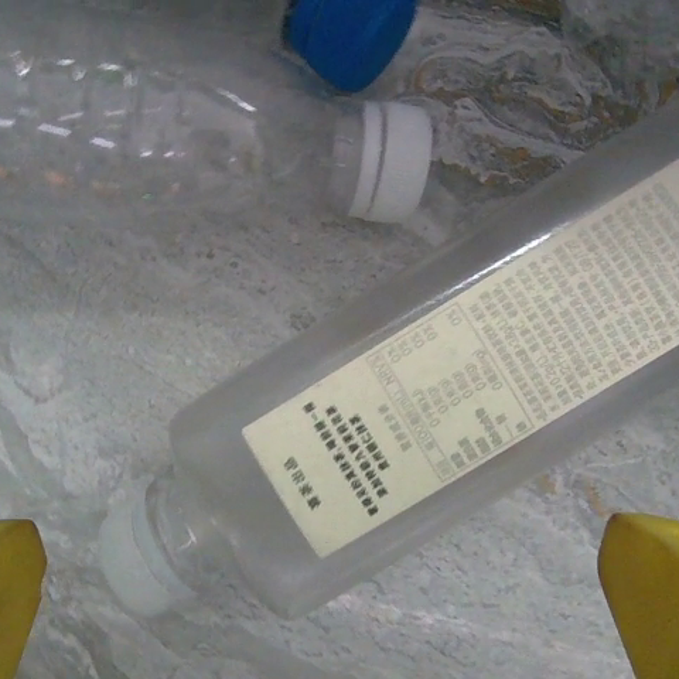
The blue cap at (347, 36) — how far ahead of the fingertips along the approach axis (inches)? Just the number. 3.5
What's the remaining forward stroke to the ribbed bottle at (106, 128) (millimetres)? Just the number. 72
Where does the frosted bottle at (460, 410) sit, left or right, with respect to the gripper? right
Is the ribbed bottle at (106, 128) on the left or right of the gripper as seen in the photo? left
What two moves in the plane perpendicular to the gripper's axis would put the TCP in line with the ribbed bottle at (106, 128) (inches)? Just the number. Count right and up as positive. -2.0, 2.4
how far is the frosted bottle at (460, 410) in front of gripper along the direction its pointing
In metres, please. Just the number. 0.030
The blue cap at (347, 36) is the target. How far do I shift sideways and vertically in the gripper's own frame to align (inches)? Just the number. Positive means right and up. 0.3, 3.2
